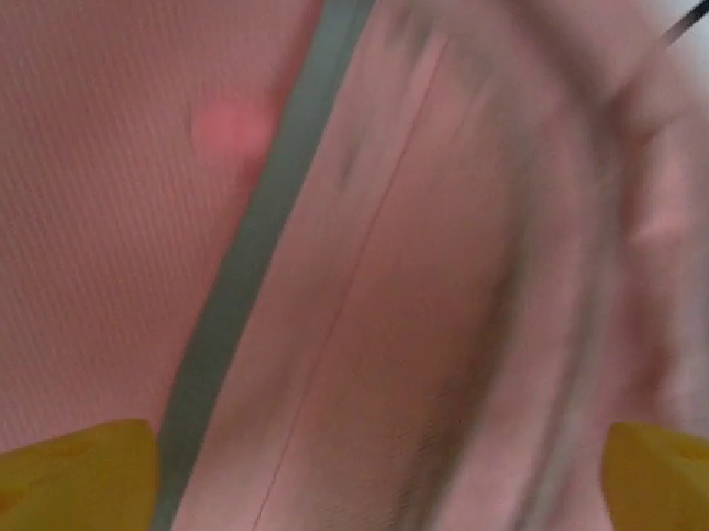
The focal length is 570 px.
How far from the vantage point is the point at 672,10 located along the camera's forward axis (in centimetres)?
16.3

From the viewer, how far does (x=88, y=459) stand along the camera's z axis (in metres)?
0.077

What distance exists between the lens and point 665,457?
7.8cm

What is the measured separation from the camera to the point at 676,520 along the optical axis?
0.245ft

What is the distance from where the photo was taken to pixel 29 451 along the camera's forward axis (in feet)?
0.261

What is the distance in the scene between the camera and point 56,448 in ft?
0.266

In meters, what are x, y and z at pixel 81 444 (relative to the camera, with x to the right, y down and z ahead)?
(-0.039, 0.026, 0.083)

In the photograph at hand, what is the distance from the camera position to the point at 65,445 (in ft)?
0.271

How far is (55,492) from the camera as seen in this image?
6.9 cm

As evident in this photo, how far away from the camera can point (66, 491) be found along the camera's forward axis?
7.0 centimetres
